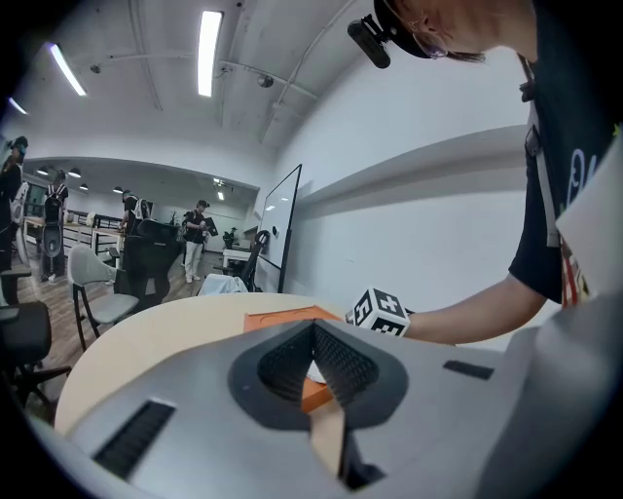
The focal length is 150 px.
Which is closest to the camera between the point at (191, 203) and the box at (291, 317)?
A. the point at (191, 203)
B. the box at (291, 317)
B

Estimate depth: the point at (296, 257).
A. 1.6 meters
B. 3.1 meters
A

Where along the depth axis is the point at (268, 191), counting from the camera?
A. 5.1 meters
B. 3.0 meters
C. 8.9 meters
B

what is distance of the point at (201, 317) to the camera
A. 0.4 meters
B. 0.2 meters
A

